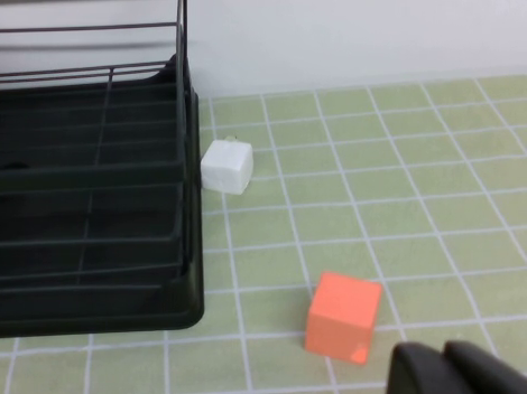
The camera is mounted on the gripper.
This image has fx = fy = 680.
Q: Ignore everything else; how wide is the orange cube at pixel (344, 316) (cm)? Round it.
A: 4cm
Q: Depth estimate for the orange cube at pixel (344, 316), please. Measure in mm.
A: 409mm
